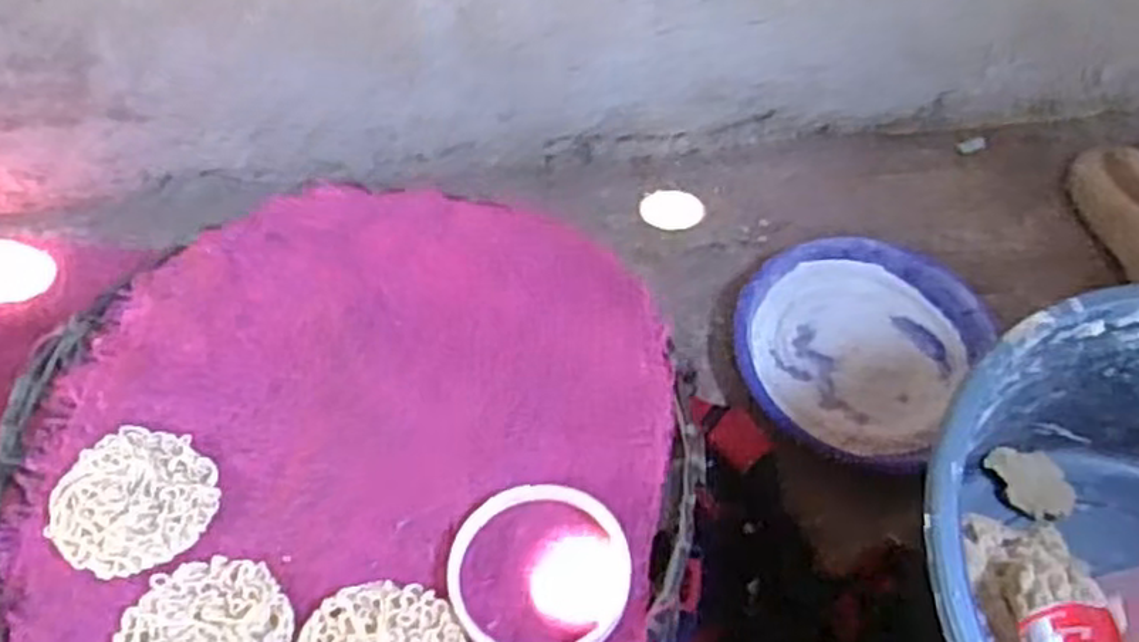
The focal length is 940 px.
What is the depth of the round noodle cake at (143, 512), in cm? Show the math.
Edge pixels: (47, 503), (220, 502)
Actual size ≈ 8.6 cm
Apparent size = √((220 - 47)² + (503 - 502)²) = 173 px
Distance = focal length × actual size / apparent size = 940 × 8.6 / 173 = 46.7 cm
